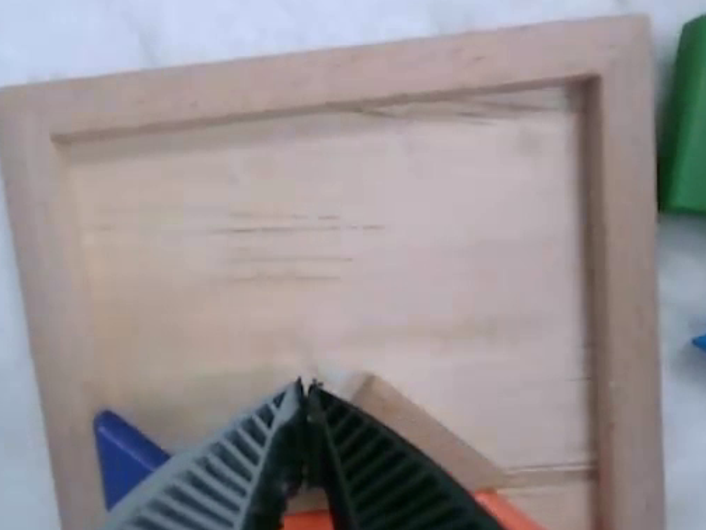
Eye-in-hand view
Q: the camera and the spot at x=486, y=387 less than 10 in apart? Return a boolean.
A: True
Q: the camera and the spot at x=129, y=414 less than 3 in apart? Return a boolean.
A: False
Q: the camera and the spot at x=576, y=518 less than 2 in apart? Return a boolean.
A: False
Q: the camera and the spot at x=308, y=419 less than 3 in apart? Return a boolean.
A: False
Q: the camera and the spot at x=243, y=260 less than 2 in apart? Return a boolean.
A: False
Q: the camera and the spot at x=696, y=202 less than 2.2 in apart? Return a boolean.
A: False
